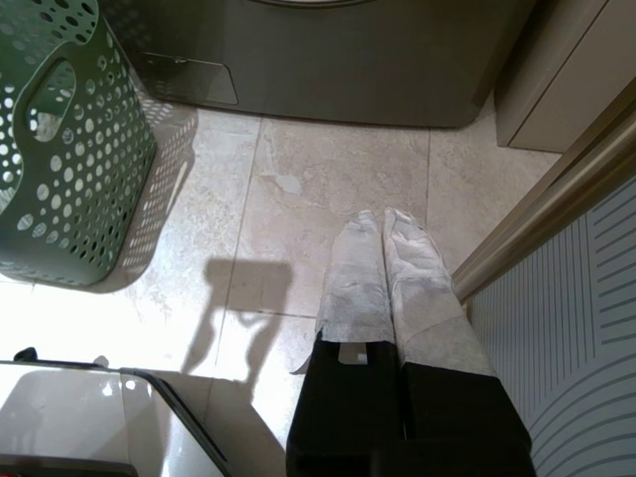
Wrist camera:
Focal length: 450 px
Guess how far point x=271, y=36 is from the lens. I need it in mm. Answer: 650
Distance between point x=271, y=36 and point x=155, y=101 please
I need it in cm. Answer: 32.0
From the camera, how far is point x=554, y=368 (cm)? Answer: 34.6
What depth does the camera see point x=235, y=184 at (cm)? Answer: 80.3
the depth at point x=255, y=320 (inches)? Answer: 28.4
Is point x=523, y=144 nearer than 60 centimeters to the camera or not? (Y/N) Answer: N.
